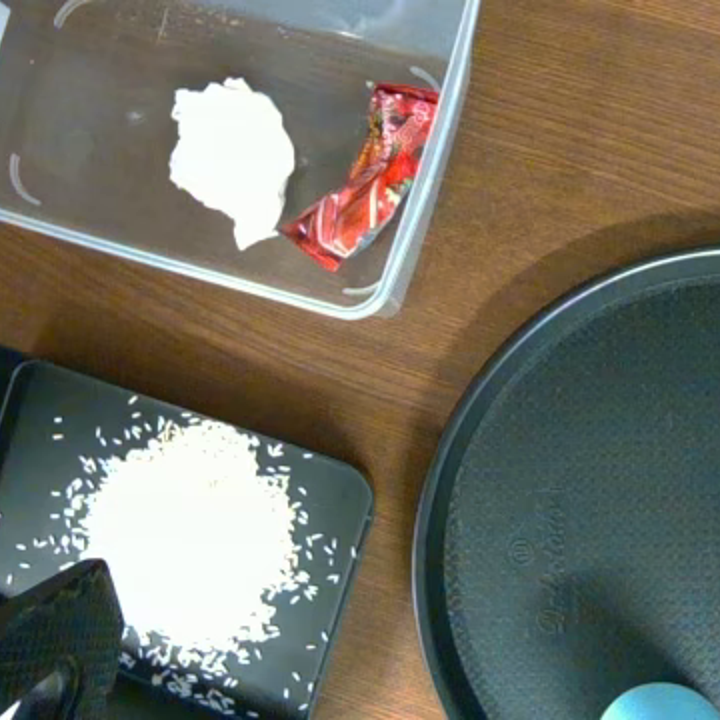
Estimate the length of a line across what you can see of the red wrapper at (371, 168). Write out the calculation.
True size ≈ 11.6 cm
Edges: (313, 257), (424, 90)
Size in pixels = √((424 − 313)² + (257 − 90)²) = 201 px
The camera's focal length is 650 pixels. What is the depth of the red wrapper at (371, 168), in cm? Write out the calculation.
Distance = focal length × true size ÷ size in pixels = 650 × 11.6 ÷ 201 = 37.5 cm
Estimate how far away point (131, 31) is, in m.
0.43
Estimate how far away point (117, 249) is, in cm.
36.2
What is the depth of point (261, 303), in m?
0.41
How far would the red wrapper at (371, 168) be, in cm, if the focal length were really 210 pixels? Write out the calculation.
Distance = focal length × true size ÷ size in pixels = 210 × 11.6 ÷ 201 = 12.1 cm
